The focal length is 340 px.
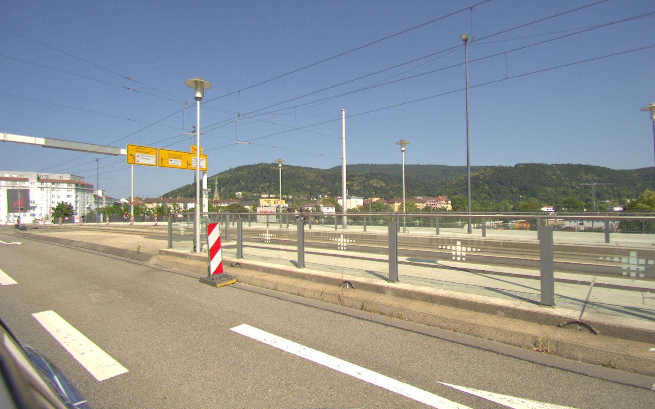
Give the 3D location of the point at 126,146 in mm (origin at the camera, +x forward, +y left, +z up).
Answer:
(34884, 20051, 5698)

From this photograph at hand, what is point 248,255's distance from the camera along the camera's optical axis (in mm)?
8449

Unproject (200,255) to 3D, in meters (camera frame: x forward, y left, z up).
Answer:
(8.65, 3.09, -1.28)

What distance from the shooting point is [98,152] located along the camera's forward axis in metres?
32.9

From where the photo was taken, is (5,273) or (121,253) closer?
(5,273)

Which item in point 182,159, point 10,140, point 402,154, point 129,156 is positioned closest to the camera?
point 402,154

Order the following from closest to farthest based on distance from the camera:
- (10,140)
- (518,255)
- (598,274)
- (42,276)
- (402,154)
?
(598,274) → (42,276) → (518,255) → (402,154) → (10,140)

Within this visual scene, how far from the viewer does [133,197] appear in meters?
55.5

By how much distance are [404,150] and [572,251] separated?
333 inches

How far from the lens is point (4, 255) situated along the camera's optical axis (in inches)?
477

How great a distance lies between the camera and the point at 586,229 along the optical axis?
2121 centimetres

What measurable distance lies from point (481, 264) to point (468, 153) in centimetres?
1532

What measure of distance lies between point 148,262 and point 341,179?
1984 centimetres

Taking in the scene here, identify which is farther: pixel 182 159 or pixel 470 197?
pixel 182 159

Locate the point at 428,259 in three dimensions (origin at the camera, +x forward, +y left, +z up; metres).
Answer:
(8.76, -2.72, -1.40)

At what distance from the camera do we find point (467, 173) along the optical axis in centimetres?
2146

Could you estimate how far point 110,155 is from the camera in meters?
33.9

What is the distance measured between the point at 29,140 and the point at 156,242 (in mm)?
24338

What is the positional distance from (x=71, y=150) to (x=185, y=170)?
36.0 feet

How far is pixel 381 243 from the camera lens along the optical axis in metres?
12.8

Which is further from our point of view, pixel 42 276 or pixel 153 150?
pixel 153 150

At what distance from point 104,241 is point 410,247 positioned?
13.5 metres

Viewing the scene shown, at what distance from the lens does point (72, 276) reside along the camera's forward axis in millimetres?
7820
